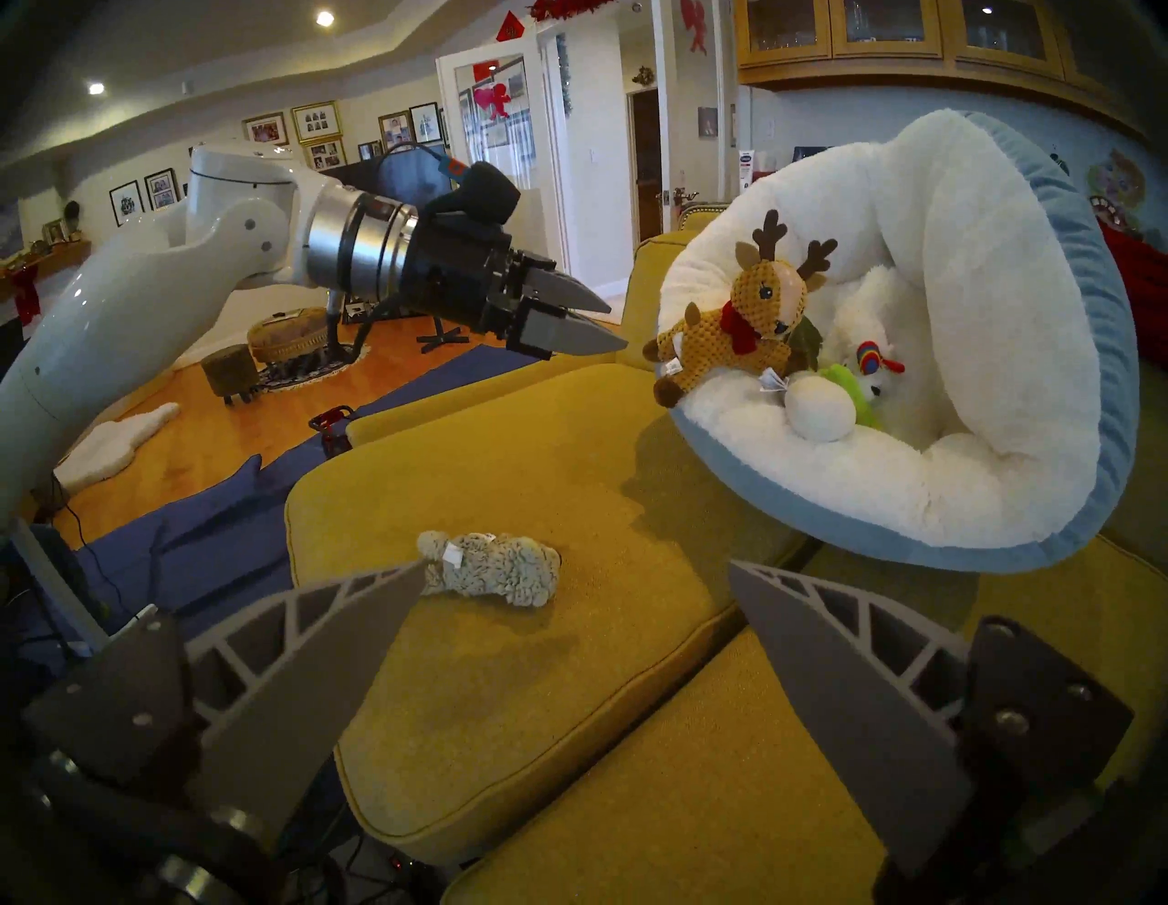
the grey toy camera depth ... 37.2 cm.
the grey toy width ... 5.4 cm.
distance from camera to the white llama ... 42.8 cm.
